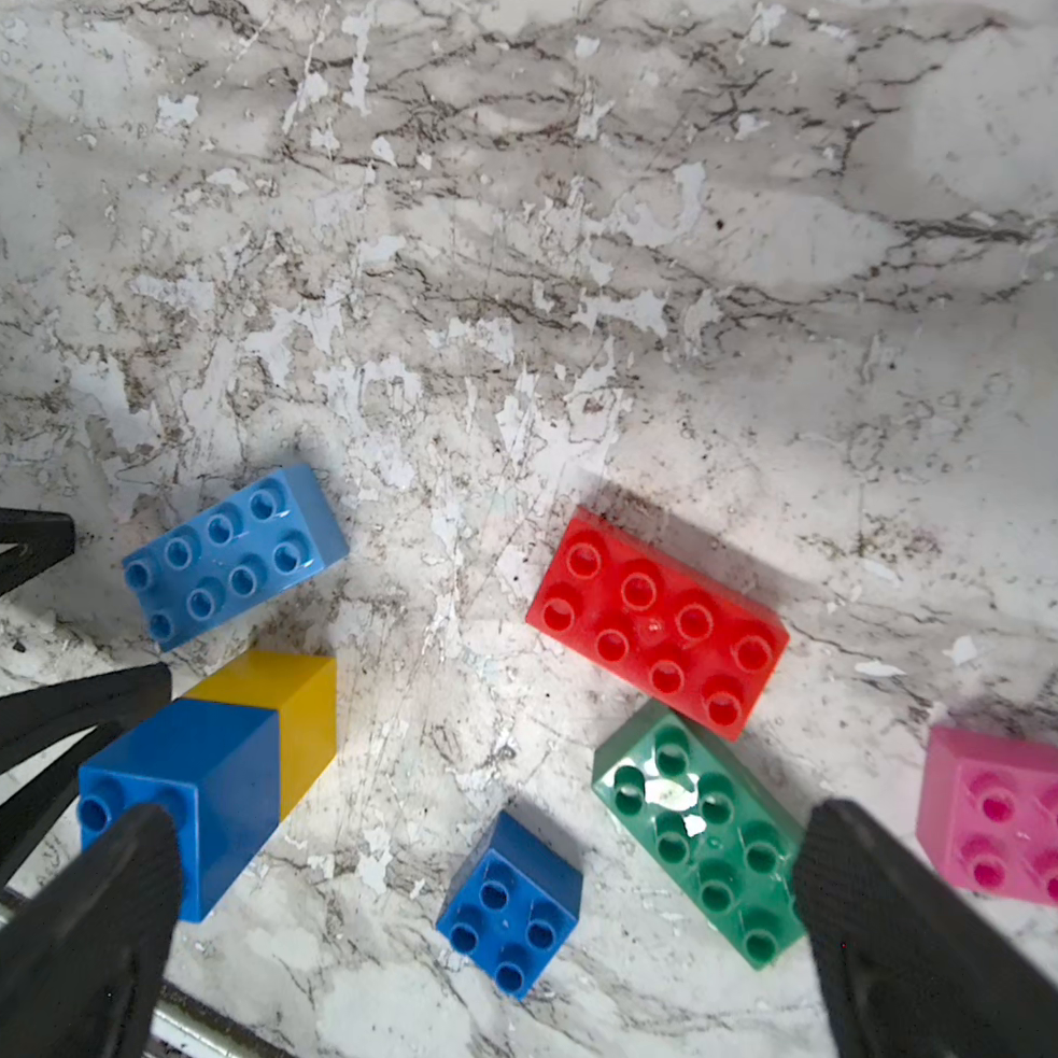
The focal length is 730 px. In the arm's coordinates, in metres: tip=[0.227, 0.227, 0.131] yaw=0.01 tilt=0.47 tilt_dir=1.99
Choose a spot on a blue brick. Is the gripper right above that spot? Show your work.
Blue brick: at (512, 911)
Where the gripper would land: (549, 622)
Offset right in the picture ≈ -0.011 m
Offset up in the picture ≈ -0.081 m
Picture right, in the arm's axes = (cos(yaw), sin(yaw)) = (cos(0.01), sin(0.01)) = (1.000, 0.010)
Picture up, in the arm's axes = (-sin(yaw), cos(yaw)) = (-0.010, 1.000)
Move = offset right × picture right + offset up × picture up = -0.011 × (1.000, 0.010) + (-0.081) × (-0.010, 1.000) = (-0.010, -0.081) m
Target = tip + move = (0.227, 0.227) + (-0.010, -0.081) = (0.217, 0.146) m
Length of the move = √((-0.010)² + (-0.081)²) = 0.082 m
Lined up (within 0.02 m)? 0.082 ≥ 0.02, so no
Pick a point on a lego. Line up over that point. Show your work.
Lego: at (628, 606)
Where the gripper would land: (549, 622)
Offset right in the picture ≈ 0.020 m
Offset up in the picture ≈ 0.006 m
Picture right, in the arm's axes = (cos(yaw), sin(yaw)) = (cos(0.01), sin(0.01)) = (1.000, 0.010)
Picture up, in the arm's axes = (-sin(yaw), cos(yaw)) = (-0.010, 1.000)
Move = offset right × picture right + offset up × picture up = 0.020 × (1.000, 0.010) + 0.006 × (-0.010, 1.000) = (0.020, 0.006) m
Target = tip + move = (0.227, 0.227) + (0.020, 0.006) = (0.247, 0.233) m
Length of the move = √(0.020² + 0.006²) = 0.021 m
Lined up before the move (within 0.02 m)? 0.021 ≥ 0.02, so no
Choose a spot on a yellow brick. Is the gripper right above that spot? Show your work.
Yellow brick: at (283, 681)
Where the gripper would land: (549, 622)
Offset right in the picture ≈ -0.080 m
Offset up in the picture ≈ -0.023 m
Picture right, in the arm's axes = (cos(yaw), sin(yaw)) = (cos(0.01), sin(0.01)) = (1.000, 0.010)
Picture up, in the arm's axes = (-sin(yaw), cos(yaw)) = (-0.010, 1.000)
Move = offset right × picture right + offset up × picture up = -0.080 × (1.000, 0.010) + (-0.023) × (-0.010, 1.000) = (-0.080, -0.024) m
Target = tip + move = (0.227, 0.227) + (-0.080, -0.024) = (0.147, 0.203) m
Length of the move = √((-0.080)² + (-0.024)²) = 0.084 m
Lined up (within 0.02 m)? 0.084 ≥ 0.02, so no
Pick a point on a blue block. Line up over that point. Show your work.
Blue block: at (262, 542)
Where the gripper would land: (549, 622)
Offset right in the picture ≈ -0.088 m
Offset up in the picture ≈ 0.016 m
Picture right, in the arm's axes = (cos(yaw), sin(yaw)) = (cos(0.01), sin(0.01)) = (1.000, 0.010)
Picture up, in the arm's axes = (-sin(yaw), cos(yaw)) = (-0.010, 1.000)
Move = offset right × picture right + offset up × picture up = -0.088 × (1.000, 0.010) + 0.016 × (-0.010, 1.000) = (-0.088, 0.015) m
Target = tip + move = (0.227, 0.227) + (-0.088, 0.015) = (0.139, 0.242) m
Length of the move = √((-0.088)² + 0.015²) = 0.089 m
Lined up before the move (within 0.02 m)? 0.089 ≥ 0.02, so no
